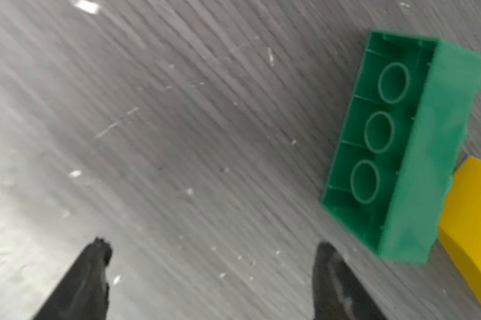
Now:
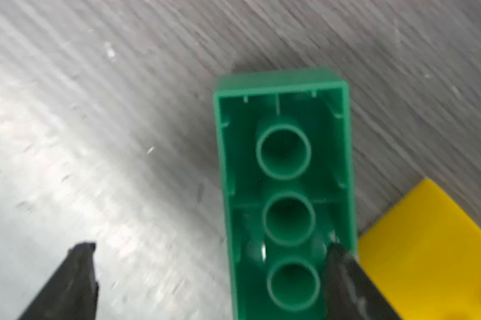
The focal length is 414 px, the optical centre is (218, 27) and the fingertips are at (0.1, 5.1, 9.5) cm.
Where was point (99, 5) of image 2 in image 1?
[266, 16]
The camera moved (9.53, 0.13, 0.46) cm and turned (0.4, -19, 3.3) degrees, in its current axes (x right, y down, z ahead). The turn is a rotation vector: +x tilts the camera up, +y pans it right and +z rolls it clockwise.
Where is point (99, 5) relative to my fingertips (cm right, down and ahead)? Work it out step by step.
Match in image 1: (266, 16)
Lens distortion: small
Without the rotation = (266, 16) rotated by (-0.4, 19, -3.3) degrees = (416, 11)
Parallax in x = 416 - 99 = 317 px
Pixels from centre = 416 - 218 = 198 px
Depth = (focal length * move right - pixels from centre * move ahead) / parallax = (414 * 9.53 - 198 * 0.46) / 317 = (3945.42 - 91.08) / 317 = 3854.34 / 317 = 12.2 cm
Right of the camera = (x - centre x) * depth / focal length = (99 - 218) * 12.2 / 414 = -3.5 cm
Down from the camera = (y - centre y) * depth / focal length = (5 - 27) * 12.2 / 414 = -0.6 cm
From the fingertips = (right, down, depth) - fingertips = (-3.5, -0.6, 12.2) - (0.1, 5.1, 9.5) = (-3.6, -5.7, 2.7) cm
Between the fingers? no
